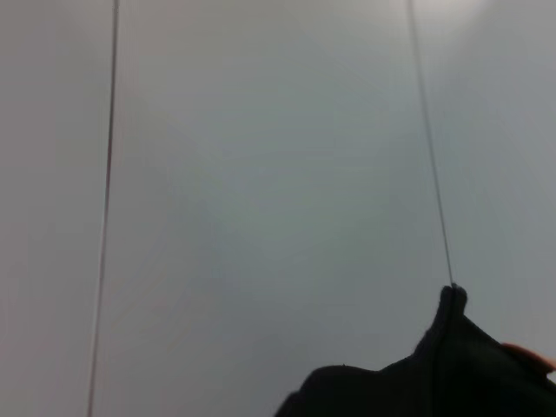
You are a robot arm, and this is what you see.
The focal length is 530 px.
camera to point (307, 183) distance pls
1. 100.6 centimeters
2. 62.2 centimeters
3. 162.7 centimeters
Answer: 2
Is point (531, 64) out past 40 centimeters from the camera?
1. Yes
2. No
Answer: 1
From the camera, how far is point (185, 13)?
1. 168.6 centimeters
2. 102.7 centimeters
3. 276.9 centimeters
4. 62.6 centimeters
Answer: 4
